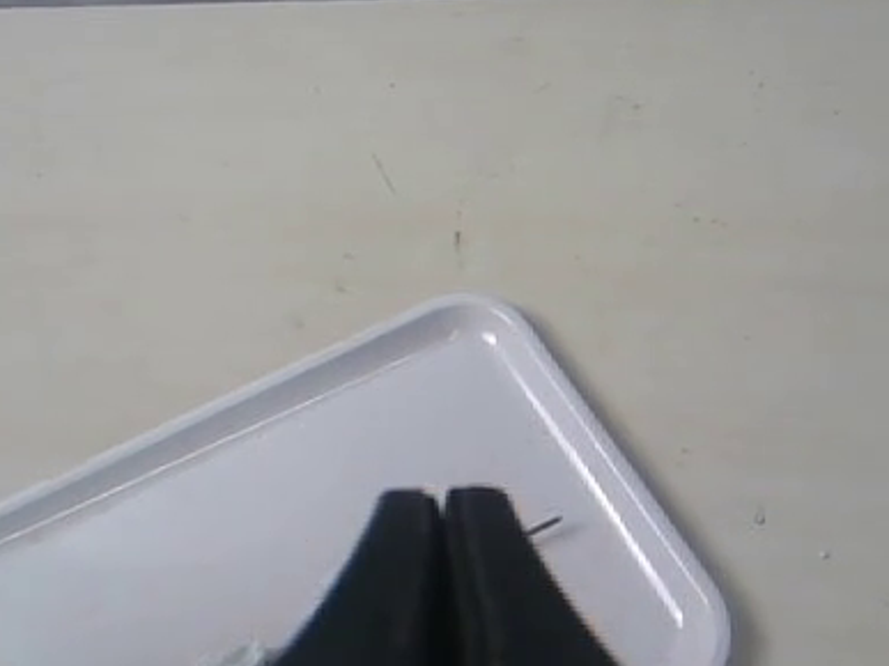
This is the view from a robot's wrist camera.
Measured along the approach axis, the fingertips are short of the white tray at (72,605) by 26 cm.
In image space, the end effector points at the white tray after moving down.
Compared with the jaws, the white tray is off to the left.
